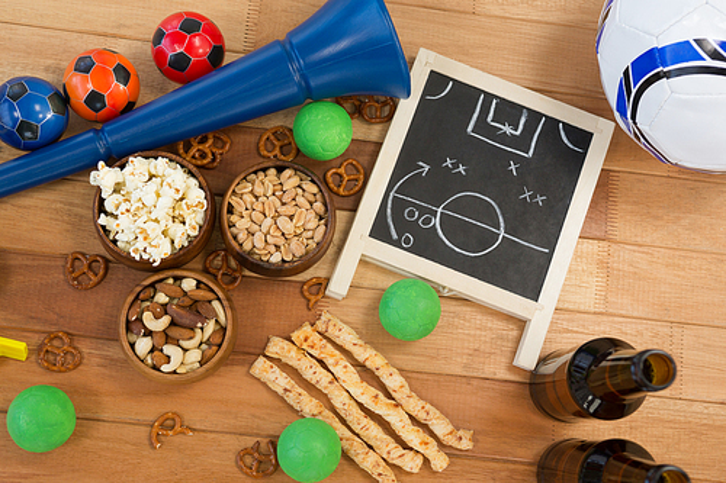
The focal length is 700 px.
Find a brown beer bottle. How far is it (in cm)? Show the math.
Position in the image: (604, 463)
Edge pixels: (539, 460), (687, 475)
Span in the image = sqrt((687 - 539)**2 + (475 - 460)**2) = 149 px
True span ~ 13.2 cm
Distance = focal length * true span / span in the image = 700 * 13.2 / 149 = 62.0 cm
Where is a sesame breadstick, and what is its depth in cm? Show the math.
Position in the image: (344, 403)
Edge pixels: (270, 337), (417, 472)
Span in the image = sqrt((417 - 270)**2 + (472 - 337)**2) = 200 px
True span ~ 19.3 cm
Distance = focal length * true span / span in the image = 700 * 19.3 / 200 = 67.5 cm
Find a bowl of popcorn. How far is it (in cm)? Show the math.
Position in the image: (153, 211)
Edge pixels: (90, 177), (208, 240)
Span in the image = sqrt((208 - 90)**2 + (240 - 177)**2) = 134 px
True span ~ 11.9 cm
Distance = focal length * true span / span in the image = 700 * 11.9 / 134 = 62.2 cm
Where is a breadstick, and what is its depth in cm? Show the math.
Position in the image: (394, 382)
Edge pixels: (321, 315), (469, 448)
Span in the image = sqrt((469 - 321)**2 + (448 - 315)**2) = 199 px
True span ~ 19.5 cm
Distance = focal length * true span / span in the image = 700 * 19.5 / 199 = 68.6 cm
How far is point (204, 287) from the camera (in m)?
0.656
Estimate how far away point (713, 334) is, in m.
0.737
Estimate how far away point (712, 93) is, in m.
0.586
